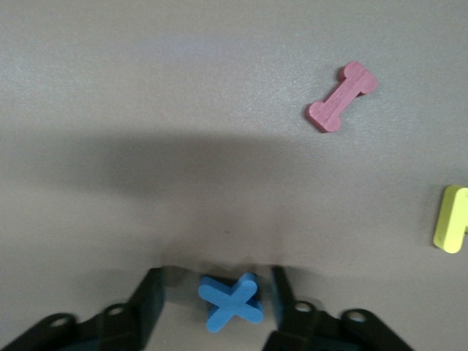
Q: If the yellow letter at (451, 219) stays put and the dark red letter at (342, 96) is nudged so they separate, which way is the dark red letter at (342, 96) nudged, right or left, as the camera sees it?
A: left
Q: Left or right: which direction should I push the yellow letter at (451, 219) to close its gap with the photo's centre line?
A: left
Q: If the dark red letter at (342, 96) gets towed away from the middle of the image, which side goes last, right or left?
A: left
